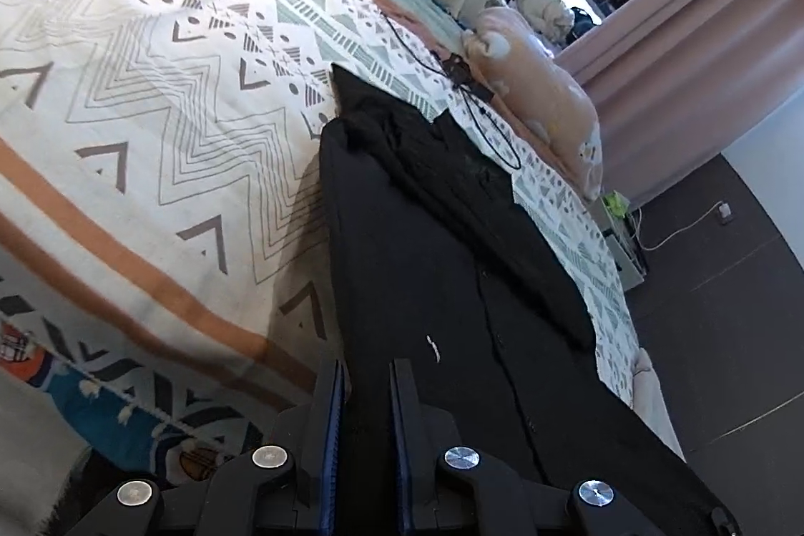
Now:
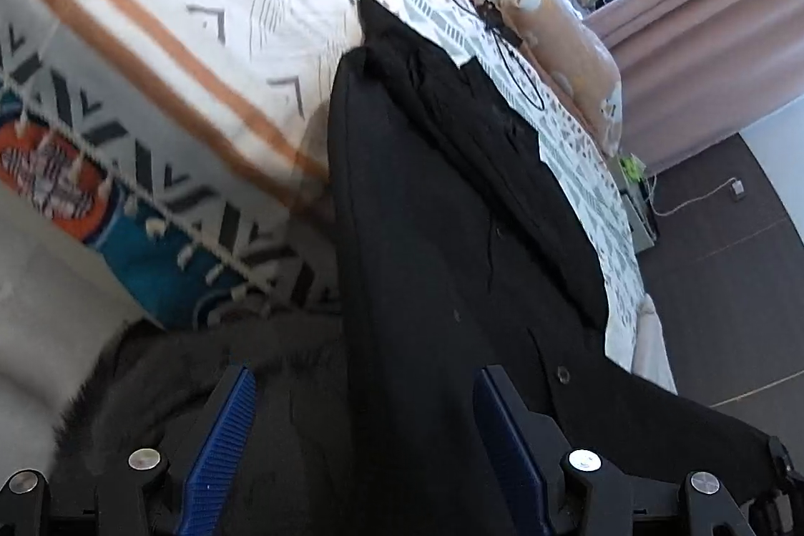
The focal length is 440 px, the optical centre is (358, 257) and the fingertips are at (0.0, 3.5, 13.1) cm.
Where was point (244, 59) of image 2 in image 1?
[149, 208]
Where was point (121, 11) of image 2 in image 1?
[0, 172]
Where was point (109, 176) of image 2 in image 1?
[30, 341]
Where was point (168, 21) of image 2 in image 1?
[54, 175]
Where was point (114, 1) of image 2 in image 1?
out of view
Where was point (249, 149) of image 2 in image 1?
[160, 327]
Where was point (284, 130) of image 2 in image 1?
[201, 296]
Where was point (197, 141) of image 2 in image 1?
[102, 322]
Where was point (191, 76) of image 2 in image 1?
[84, 247]
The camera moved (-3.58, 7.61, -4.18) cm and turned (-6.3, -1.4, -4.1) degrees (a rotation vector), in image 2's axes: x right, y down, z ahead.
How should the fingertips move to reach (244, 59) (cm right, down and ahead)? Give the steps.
Same point in image 1: (149, 208)
Lens distortion: too large to triangulate
Estimated depth ≈ 28.5 cm
Right of the camera ≈ -8.2 cm
Down from the camera ≈ -14.2 cm
From the fingertips = (right, down, depth) - fingertips = (-8.2, -14.2, 28.5) - (0.0, 3.5, 13.1) = (-8.2, -17.7, 15.4) cm
Between the fingers? no
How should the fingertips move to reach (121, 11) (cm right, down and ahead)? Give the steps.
Same point in image 1: (0, 172)
Lens distortion: too large to triangulate
Estimated depth ≈ 21.6 cm
Right of the camera ≈ -15.0 cm
Down from the camera ≈ -15.5 cm
From the fingertips = (right, down, depth) - fingertips = (-15.0, -15.5, 21.6) - (0.0, 3.5, 13.1) = (-15.0, -19.0, 8.5) cm
Between the fingers? no
